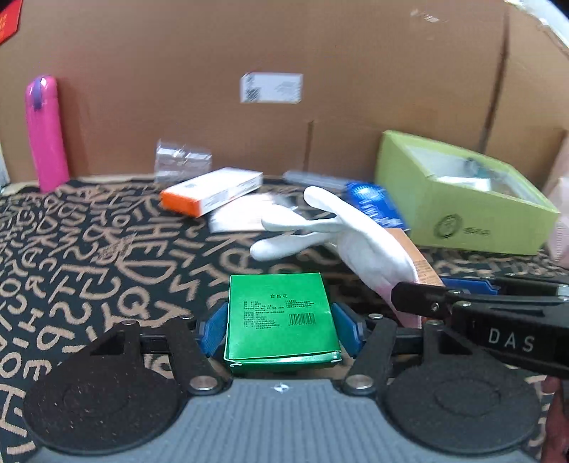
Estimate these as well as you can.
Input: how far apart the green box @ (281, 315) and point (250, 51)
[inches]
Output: Close to 12.8 in.
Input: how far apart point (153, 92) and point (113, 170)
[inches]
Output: Close to 6.0 in.
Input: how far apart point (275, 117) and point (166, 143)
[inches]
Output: Close to 6.2 in.
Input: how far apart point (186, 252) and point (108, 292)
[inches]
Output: Close to 3.3 in.
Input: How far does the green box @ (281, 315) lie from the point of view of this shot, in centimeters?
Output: It's roughly 13.8 cm from the lens.
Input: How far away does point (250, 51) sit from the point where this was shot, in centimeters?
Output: Roughly 28.1 cm from the viewpoint.
